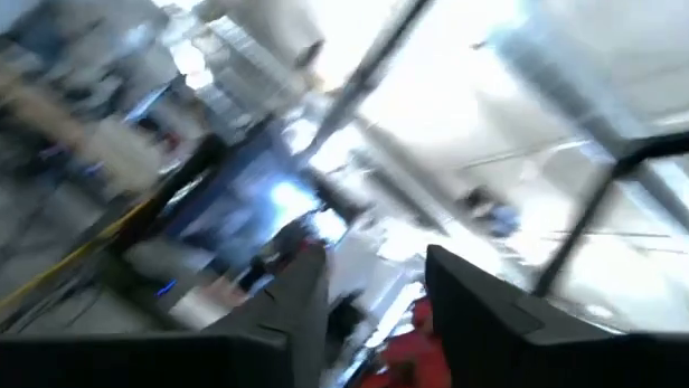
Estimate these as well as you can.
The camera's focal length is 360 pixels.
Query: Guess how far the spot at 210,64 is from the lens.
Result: 3.797 meters
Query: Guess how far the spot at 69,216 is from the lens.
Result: 2.742 meters
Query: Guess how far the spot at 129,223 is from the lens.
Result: 0.913 meters
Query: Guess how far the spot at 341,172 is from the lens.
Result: 3.917 meters
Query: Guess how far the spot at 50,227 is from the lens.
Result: 2.687 meters
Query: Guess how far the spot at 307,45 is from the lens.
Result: 3.470 meters
